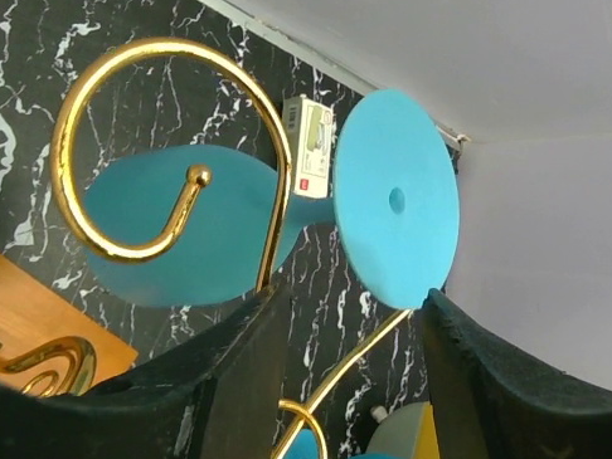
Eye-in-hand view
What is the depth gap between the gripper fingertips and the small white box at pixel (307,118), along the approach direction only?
roughly 37.5 cm
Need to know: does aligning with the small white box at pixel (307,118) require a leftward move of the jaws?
yes
